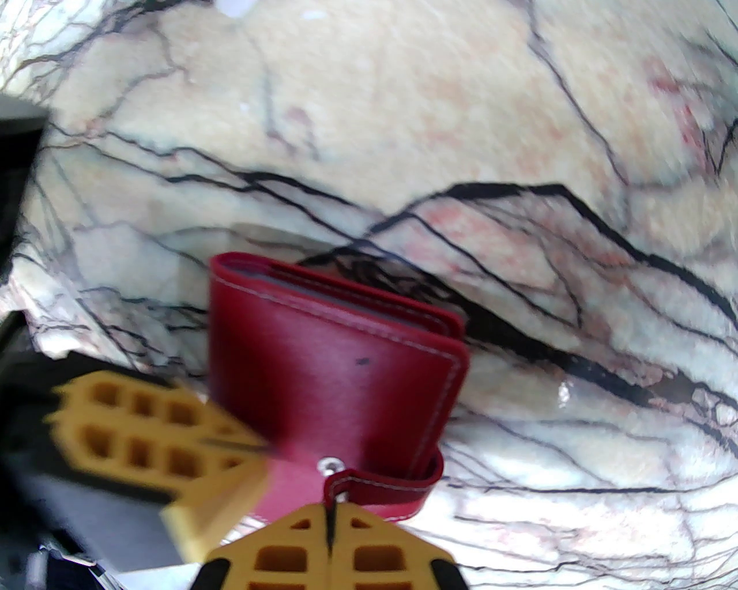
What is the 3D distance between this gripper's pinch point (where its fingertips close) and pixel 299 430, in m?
0.02

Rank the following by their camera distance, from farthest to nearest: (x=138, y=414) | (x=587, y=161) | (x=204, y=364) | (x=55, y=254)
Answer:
(x=55, y=254) → (x=204, y=364) → (x=138, y=414) → (x=587, y=161)

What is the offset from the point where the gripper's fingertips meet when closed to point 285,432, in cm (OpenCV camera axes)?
(-1.6, -1.0, 1.7)

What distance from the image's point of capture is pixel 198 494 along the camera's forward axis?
0.08 metres

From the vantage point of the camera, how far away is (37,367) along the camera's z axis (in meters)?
0.09

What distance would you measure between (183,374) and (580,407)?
146 millimetres

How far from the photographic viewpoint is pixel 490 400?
0.331 feet

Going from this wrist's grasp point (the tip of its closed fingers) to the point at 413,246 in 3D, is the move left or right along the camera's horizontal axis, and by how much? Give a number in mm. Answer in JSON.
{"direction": "right", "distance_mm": 18}

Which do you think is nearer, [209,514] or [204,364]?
[209,514]

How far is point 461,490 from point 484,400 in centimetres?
3.8

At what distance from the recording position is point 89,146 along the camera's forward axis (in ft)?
0.45

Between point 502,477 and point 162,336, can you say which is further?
point 162,336

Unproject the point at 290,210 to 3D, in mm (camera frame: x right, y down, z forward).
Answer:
(-12, -25, 108)

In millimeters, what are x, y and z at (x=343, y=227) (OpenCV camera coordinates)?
(3, -19, 103)

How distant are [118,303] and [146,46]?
0.11 meters

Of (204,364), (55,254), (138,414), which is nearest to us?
(138,414)

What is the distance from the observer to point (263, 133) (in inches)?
4.09

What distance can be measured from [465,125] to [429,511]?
12.6cm

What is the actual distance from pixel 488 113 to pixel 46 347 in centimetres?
28.8

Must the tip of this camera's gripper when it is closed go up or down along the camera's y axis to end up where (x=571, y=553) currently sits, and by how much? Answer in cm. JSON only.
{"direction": "down", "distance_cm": 5.4}

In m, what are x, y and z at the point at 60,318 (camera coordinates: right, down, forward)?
(-0.166, 0.012, 0.190)

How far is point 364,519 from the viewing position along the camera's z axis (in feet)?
0.25

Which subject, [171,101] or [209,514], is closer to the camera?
[209,514]

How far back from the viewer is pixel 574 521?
0.326 feet

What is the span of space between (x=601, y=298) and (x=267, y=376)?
0.09 m

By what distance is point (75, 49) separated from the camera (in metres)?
0.13

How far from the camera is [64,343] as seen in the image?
0.645 ft
